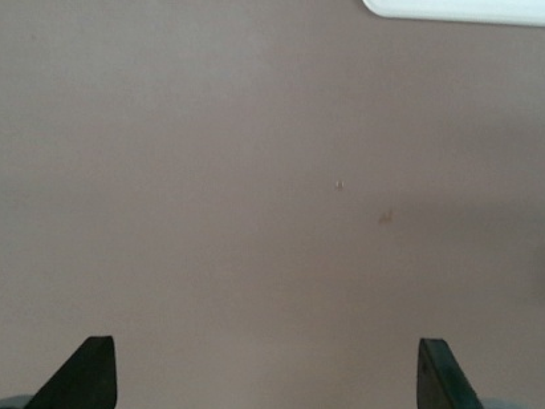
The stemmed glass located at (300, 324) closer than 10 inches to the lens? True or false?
No stemmed glass in view
How far away from the viewer does the spot at pixel (438, 399) sit? Answer in inches. A rough figure will do. Write numbers in words.
Five inches
From the camera's point of view, is the table located at (269, 361) more than 10 inches away? True or false?
True
For the log: distance between the spot at pixel (470, 310) and the spot at pixel (177, 116)? Answer in inches. A rough figure will do. Write numbers in words.
Seventeen inches
